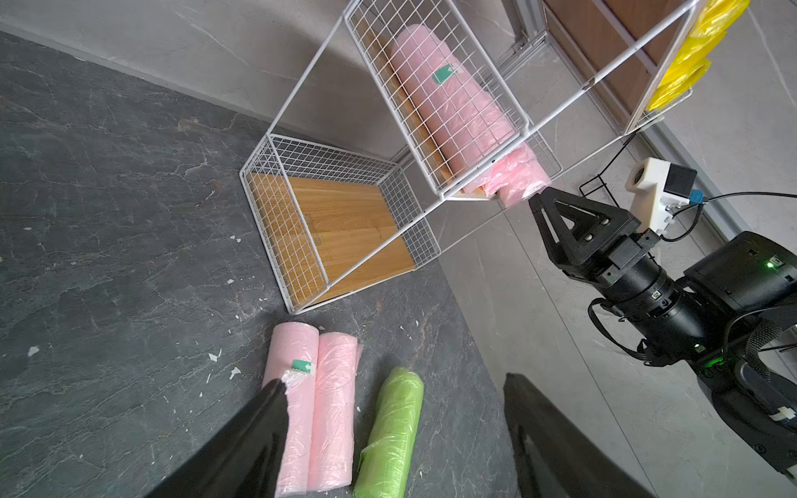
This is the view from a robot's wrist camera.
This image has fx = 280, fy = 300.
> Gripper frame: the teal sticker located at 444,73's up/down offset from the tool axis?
Up 9.8 centimetres.
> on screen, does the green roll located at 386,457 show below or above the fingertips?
Below.
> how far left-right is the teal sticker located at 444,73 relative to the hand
Right 3.9 centimetres.
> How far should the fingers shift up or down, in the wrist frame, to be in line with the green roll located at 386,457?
Down 24.5 centimetres.
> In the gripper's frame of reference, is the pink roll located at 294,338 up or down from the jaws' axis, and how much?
Down 12.8 centimetres.
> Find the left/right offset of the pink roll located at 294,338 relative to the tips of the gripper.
Left 10.6 centimetres.
